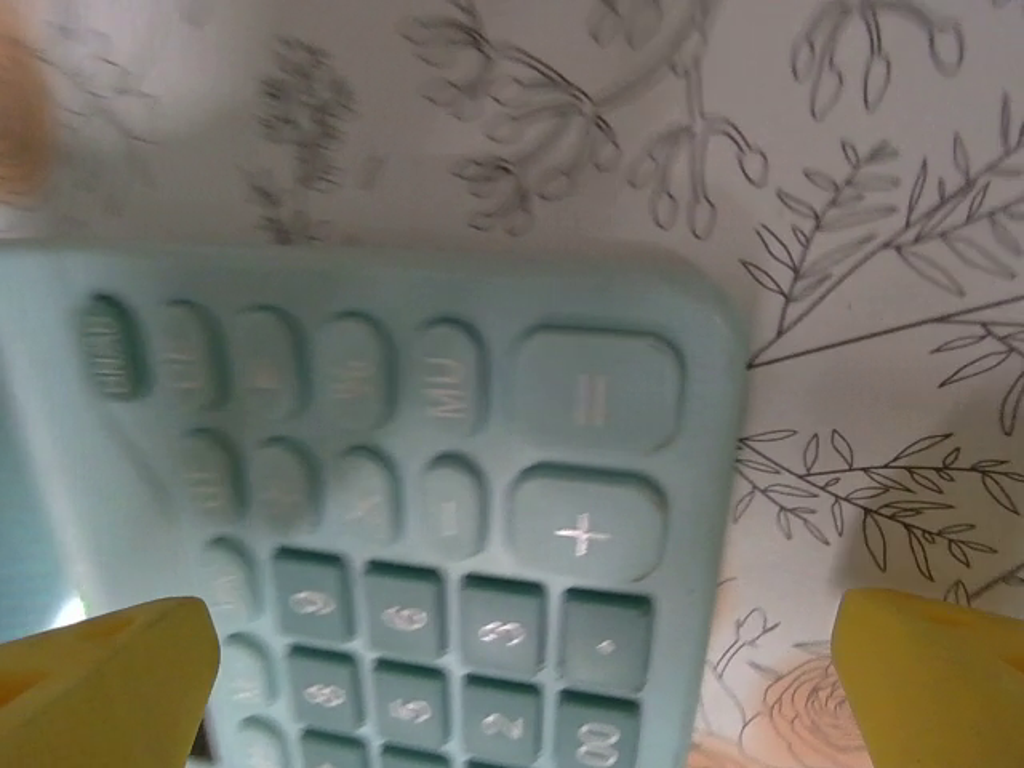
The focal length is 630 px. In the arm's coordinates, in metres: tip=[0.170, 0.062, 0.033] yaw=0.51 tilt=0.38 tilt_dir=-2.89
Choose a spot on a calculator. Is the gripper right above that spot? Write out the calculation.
Calculator: at (432, 476)
Spot straight below the gripper: (539, 593)
Gap right in the image ≈ -0.017 m
Gap up in the image ≈ 0.020 m
Image right, in the arm's axes = (cos(yaw), sin(yaw)) = (cos(0.51), sin(0.51)) = (0.873, 0.488)
Image up, in the arm's axes = (-sin(yaw), cos(yaw)) = (-0.488, 0.873)
Move = gap right · image right + gap up · image up = -0.017 · (0.873, 0.488) + 0.020 · (-0.488, 0.873) = (-0.025, 0.009) m
Target = tip + move = (0.170, 0.062) + (-0.025, 0.009) = (0.145, 0.071) m
Distance to move = √((-0.025)² + 0.009²) = 0.027 m
Lined up (within 0.02 m)? 0.027 ≥ 0.02, so no
